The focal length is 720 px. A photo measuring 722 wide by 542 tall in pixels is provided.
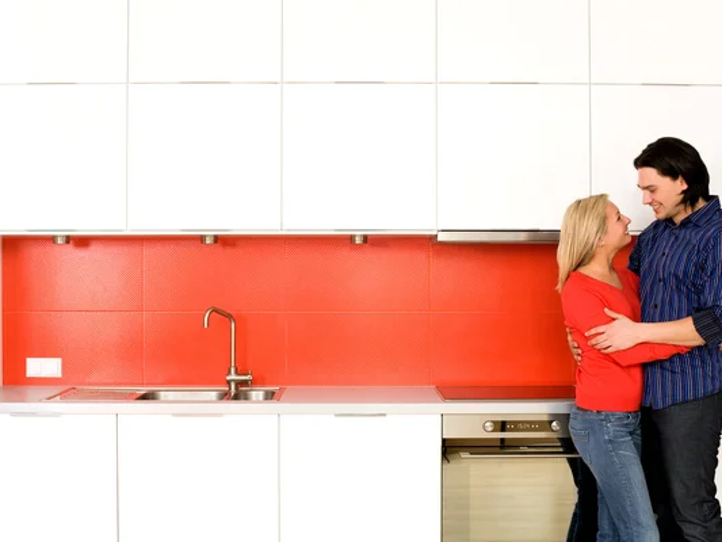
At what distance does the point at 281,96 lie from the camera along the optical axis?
2814 mm

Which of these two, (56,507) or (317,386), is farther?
(317,386)

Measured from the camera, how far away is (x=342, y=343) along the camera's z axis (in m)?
3.16

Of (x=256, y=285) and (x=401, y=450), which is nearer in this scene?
(x=401, y=450)

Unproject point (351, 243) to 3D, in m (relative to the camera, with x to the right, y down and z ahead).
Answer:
(-0.04, -0.12, 3.16)

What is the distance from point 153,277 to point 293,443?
104 cm

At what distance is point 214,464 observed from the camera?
2.63m

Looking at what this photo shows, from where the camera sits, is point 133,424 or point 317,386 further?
point 317,386

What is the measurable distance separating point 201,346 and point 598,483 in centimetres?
171

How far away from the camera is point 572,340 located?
98.8 inches

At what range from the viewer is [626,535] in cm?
234

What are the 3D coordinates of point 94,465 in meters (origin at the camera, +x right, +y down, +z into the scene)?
(-0.97, 0.71, 2.64)

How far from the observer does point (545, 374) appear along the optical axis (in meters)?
3.17

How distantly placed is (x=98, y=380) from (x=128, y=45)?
1.42 metres

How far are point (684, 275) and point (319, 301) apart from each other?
4.87 ft

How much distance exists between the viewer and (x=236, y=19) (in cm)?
282

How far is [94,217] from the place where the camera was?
2.83 m

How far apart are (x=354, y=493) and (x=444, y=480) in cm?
33

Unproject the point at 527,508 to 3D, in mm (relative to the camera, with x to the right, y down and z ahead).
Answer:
(612, 874, 2665)

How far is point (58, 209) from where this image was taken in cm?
283

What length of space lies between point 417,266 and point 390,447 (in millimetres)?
858
